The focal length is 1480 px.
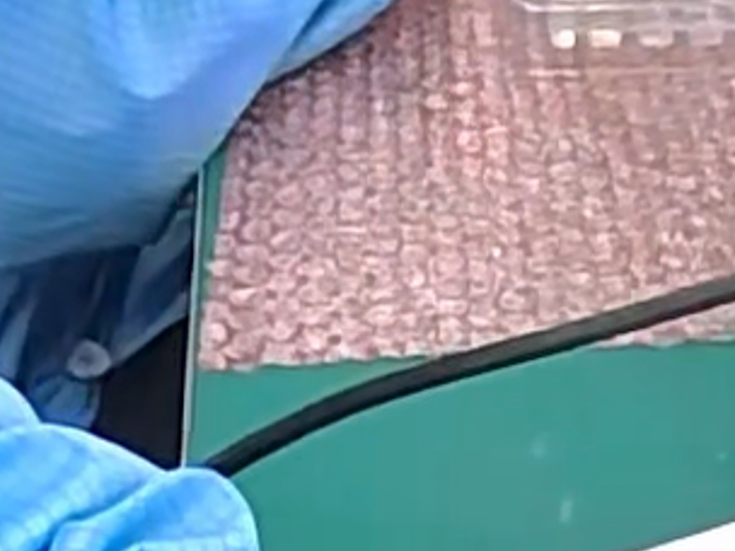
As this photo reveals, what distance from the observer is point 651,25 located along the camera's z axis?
537mm

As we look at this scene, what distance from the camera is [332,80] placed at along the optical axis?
1.759 ft

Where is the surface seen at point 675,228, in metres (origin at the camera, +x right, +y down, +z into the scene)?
(0.096, -0.015, 0.454)

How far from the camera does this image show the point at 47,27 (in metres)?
0.462

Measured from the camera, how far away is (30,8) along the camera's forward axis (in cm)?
45.7

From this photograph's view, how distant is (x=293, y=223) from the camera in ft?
1.543

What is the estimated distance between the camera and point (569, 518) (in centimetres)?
36.3

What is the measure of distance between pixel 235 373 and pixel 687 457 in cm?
12.7

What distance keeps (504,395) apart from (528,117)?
0.484ft

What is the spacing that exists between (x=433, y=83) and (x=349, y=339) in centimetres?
13.9

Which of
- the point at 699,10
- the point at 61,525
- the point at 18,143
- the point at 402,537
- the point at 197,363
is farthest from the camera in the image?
the point at 699,10

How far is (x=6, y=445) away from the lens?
0.306 m

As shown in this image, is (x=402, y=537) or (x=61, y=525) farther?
(x=402, y=537)

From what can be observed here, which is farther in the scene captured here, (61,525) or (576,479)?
(576,479)

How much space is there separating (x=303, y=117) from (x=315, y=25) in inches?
1.46

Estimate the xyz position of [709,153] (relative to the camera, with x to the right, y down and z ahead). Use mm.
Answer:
(114, -41, 487)

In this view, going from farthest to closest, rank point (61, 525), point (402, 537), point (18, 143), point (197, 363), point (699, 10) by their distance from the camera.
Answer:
1. point (699, 10)
2. point (18, 143)
3. point (197, 363)
4. point (402, 537)
5. point (61, 525)

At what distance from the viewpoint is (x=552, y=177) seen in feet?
1.570

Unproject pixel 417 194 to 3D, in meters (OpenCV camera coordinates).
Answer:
(0.016, -0.026, 0.477)

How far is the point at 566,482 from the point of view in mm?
372

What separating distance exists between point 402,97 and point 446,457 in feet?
0.612

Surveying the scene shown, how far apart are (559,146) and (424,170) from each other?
0.152ft

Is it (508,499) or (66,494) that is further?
(508,499)
